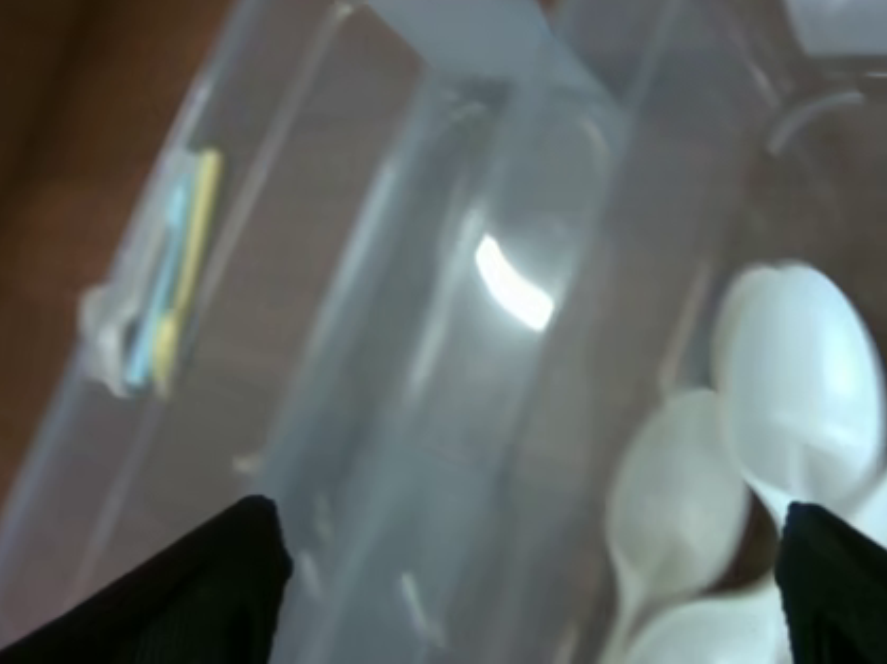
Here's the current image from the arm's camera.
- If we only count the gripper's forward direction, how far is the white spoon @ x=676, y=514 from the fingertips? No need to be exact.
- 7 cm
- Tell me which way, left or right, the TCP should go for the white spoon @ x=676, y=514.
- right
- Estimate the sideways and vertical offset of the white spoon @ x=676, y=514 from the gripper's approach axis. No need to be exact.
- 4 cm right, then 7 cm down
